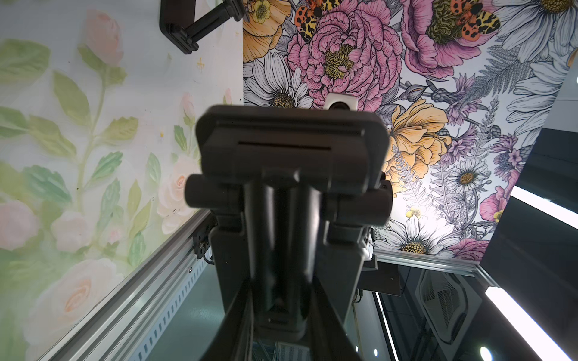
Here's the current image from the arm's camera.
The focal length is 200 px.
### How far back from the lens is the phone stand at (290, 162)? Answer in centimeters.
6.5 cm

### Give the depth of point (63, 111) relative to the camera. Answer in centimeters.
19.2 cm

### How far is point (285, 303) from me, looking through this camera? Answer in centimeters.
8.8 cm

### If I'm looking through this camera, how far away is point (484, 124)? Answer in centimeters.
64.4 cm

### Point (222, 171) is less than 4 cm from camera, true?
No

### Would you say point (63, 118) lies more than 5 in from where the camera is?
Yes

